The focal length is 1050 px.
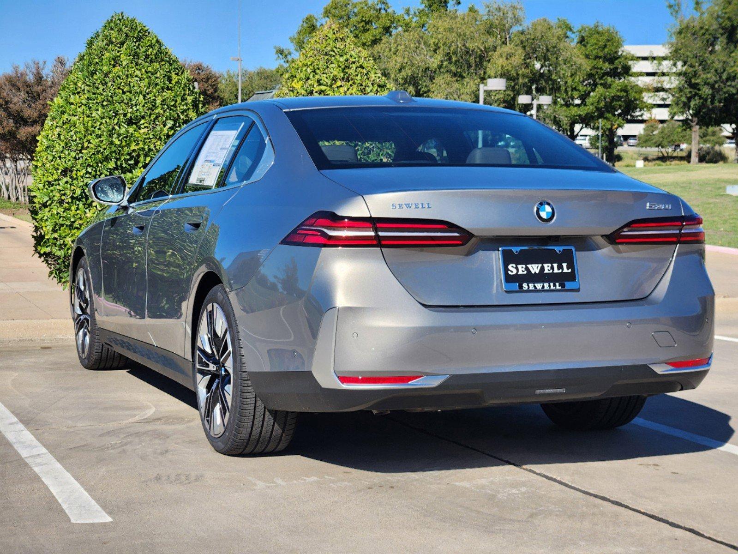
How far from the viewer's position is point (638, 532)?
13.0 feet

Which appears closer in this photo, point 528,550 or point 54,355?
point 528,550

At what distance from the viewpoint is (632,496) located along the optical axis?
175 inches

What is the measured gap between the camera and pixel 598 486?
4.59m

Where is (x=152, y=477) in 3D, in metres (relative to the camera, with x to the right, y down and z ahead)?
(-0.99, 0.91, 4.78)

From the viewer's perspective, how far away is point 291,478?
15.5ft

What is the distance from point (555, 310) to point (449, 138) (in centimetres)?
123

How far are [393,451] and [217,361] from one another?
990 millimetres

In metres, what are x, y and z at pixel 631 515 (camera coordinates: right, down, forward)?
(1.05, 0.95, 4.17)

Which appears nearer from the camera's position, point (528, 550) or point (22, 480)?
point (528, 550)

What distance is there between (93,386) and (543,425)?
122 inches

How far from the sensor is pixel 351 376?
4184 millimetres

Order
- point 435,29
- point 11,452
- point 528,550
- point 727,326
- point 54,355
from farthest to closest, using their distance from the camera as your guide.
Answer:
point 435,29 > point 727,326 > point 54,355 > point 11,452 > point 528,550

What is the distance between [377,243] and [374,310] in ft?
0.87

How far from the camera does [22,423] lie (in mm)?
5918

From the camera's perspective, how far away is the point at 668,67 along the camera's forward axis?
76312mm

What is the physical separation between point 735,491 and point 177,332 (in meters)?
2.88

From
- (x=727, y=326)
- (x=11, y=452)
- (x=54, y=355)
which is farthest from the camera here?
(x=727, y=326)

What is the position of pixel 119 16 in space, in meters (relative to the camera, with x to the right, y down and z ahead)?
(-2.92, -3.04, 12.23)

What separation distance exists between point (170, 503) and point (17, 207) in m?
32.0

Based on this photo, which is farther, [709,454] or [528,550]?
[709,454]

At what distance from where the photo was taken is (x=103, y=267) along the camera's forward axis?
7.04 metres

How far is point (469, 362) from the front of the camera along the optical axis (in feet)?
13.8
